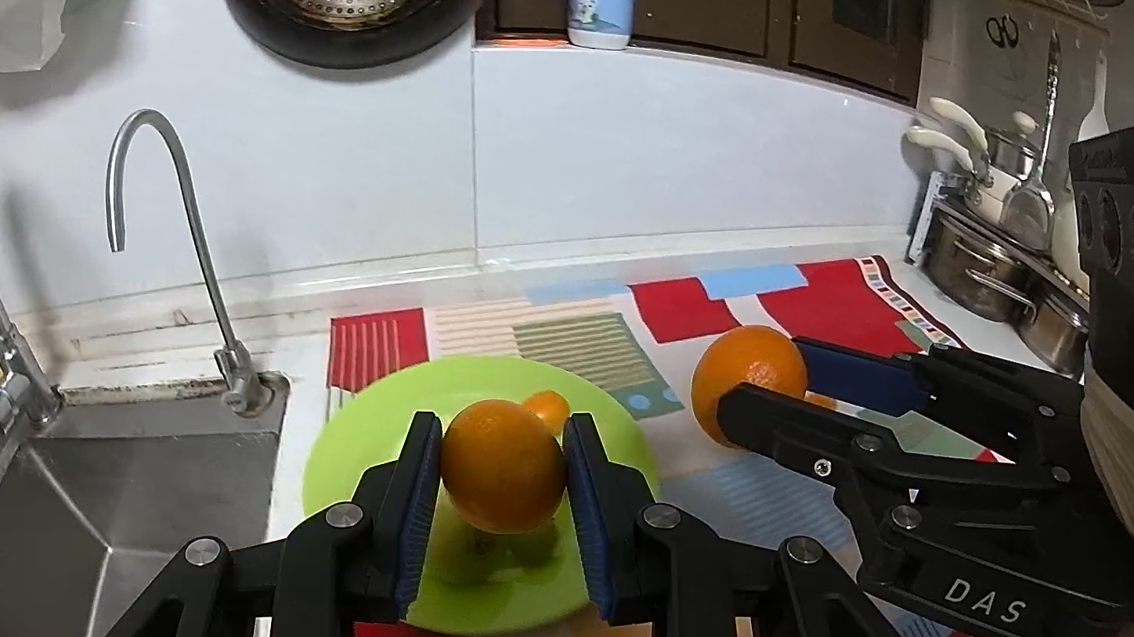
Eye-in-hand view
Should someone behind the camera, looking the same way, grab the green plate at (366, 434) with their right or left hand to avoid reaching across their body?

Left

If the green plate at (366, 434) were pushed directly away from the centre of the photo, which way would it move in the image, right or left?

Left

